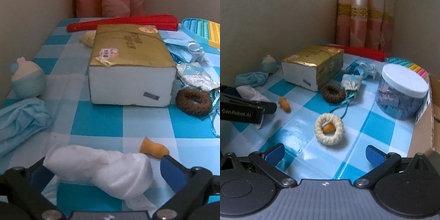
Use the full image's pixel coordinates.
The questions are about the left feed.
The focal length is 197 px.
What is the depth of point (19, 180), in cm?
8.3
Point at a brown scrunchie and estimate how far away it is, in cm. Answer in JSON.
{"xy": [192, 101], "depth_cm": 22.3}
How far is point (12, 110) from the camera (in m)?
0.183
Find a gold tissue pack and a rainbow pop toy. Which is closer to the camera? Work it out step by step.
Gold tissue pack: at (129, 66), depth ≈ 19.8 cm
Rainbow pop toy: at (208, 30), depth ≈ 44.4 cm
Compare the depths: 19.8 < 44.4
Closer: gold tissue pack
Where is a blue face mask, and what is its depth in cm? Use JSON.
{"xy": [11, 124], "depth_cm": 17.9}
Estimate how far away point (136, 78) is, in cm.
20.7
